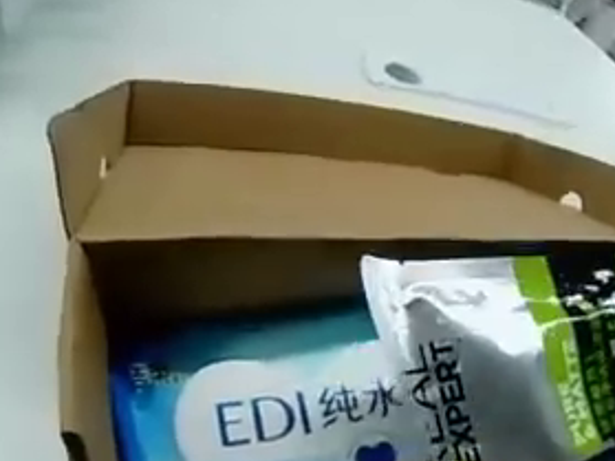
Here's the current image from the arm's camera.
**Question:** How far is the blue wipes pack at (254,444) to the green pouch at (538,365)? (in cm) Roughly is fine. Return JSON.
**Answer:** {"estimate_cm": 11}

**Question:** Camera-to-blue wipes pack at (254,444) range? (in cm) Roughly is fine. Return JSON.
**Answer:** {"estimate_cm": 16}

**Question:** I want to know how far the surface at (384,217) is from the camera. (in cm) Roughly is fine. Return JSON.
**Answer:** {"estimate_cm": 20}

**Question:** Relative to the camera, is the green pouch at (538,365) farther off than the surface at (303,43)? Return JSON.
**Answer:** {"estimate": false}

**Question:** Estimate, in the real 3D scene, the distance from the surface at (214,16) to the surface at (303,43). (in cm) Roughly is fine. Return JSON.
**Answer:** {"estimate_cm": 10}

